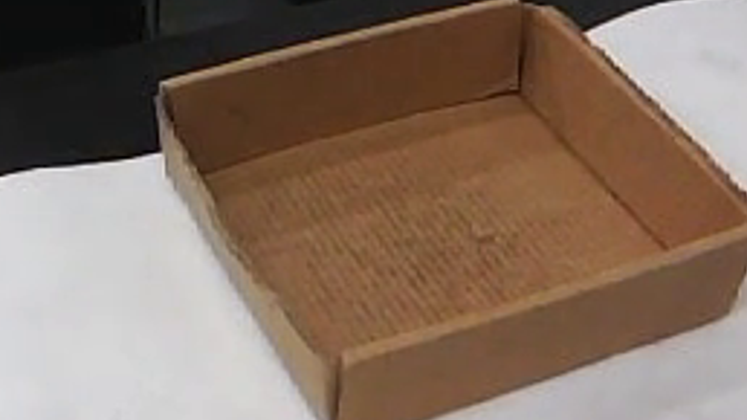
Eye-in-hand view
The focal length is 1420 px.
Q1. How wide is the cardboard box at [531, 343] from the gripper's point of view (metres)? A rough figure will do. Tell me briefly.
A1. About 0.17 m across.

